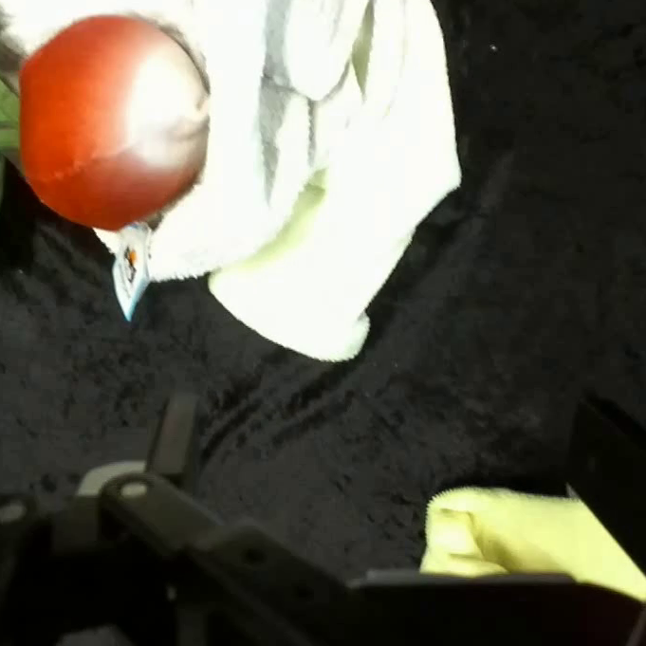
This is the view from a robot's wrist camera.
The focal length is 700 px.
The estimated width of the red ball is 71 mm.
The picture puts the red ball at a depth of 258 mm.
